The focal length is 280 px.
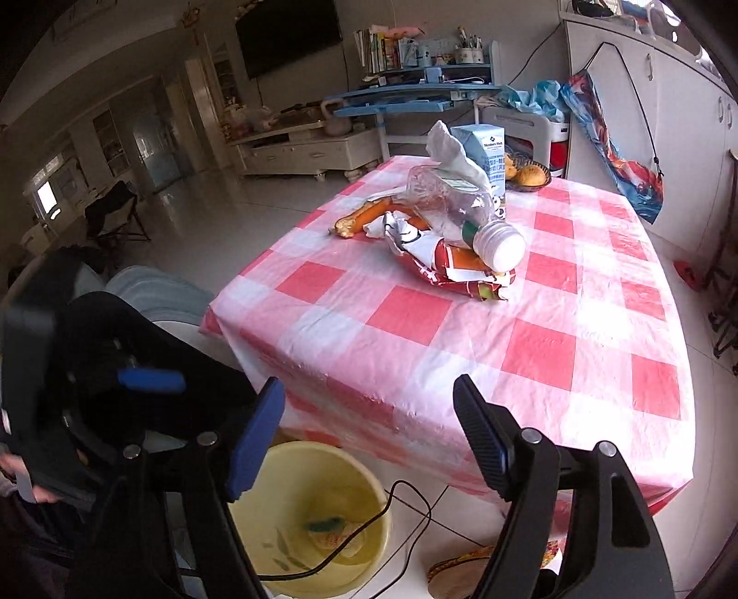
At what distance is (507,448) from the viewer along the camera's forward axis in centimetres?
6.9

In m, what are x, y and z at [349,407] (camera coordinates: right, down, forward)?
(-0.015, 0.077, 0.215)

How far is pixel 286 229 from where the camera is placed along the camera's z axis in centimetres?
136.0

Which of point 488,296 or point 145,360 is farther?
point 145,360

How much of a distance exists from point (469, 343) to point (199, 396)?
34.9 cm

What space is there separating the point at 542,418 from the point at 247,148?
2690 mm

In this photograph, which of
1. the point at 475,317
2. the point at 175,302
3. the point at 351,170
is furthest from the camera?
the point at 351,170

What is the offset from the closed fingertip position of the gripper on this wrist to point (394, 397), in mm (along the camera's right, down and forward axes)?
(16, 22, 52)

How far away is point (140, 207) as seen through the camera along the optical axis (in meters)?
3.057

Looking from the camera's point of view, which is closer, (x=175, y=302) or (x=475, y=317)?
(x=475, y=317)

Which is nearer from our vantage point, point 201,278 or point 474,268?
point 474,268

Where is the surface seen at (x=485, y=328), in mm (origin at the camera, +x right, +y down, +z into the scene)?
(91, 15, 210)

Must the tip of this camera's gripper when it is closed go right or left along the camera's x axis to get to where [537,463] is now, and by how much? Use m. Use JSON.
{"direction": "right", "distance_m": 0.045}

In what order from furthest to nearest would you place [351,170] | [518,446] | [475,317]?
[351,170], [475,317], [518,446]

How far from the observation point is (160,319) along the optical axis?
39.5 cm

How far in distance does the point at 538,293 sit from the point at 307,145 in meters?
1.821

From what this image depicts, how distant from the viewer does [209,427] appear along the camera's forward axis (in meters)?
0.338

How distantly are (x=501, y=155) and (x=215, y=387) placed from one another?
0.468 meters

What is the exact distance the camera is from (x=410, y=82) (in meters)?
1.182

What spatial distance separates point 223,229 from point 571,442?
1903 mm

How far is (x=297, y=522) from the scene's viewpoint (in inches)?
16.13

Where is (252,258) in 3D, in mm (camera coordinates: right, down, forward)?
(-550, -239, 1244)

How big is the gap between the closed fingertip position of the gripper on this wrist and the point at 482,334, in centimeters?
11.6

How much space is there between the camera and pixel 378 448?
1.016 feet

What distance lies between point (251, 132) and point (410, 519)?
274.3cm

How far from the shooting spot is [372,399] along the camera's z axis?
185 mm

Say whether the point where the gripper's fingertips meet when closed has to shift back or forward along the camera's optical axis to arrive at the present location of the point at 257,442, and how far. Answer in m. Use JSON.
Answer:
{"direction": "back", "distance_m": 0.048}
